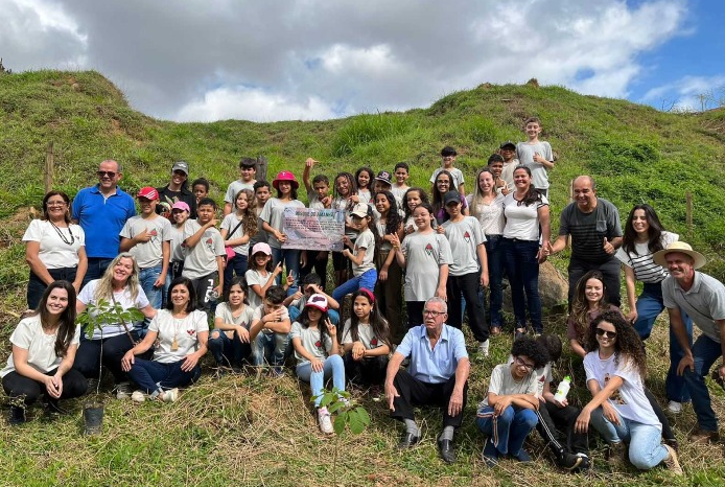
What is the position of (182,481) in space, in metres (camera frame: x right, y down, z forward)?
(-1.29, 1.70, 3.63)

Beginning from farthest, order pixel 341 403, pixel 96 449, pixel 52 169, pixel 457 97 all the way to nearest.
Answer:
pixel 457 97
pixel 52 169
pixel 96 449
pixel 341 403

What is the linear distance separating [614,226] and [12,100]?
13.7 meters

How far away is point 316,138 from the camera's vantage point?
1859 centimetres

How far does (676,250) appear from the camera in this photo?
162 inches

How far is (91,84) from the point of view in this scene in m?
14.8

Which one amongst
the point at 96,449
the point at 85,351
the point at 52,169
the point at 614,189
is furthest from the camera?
the point at 614,189

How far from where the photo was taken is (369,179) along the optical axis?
21.3 ft

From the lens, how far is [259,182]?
6248 mm

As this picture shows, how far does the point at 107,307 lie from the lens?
185 inches

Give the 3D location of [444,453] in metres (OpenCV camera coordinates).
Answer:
(0.66, 1.70, 4.10)

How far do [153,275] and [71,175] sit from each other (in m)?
5.43

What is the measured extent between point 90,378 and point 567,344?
496 cm

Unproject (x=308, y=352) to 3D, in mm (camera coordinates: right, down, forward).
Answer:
(-509, 1034, 4807)

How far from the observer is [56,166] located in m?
9.81

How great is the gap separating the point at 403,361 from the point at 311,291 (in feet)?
3.85

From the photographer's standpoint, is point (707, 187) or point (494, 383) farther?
point (707, 187)

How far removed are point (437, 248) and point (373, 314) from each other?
0.93 m

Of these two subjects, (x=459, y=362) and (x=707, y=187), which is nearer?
(x=459, y=362)

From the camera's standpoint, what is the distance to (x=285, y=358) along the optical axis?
17.1 feet

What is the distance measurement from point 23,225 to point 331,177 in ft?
22.5

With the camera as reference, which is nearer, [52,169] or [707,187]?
[52,169]

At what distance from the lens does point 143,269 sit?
5.41 m
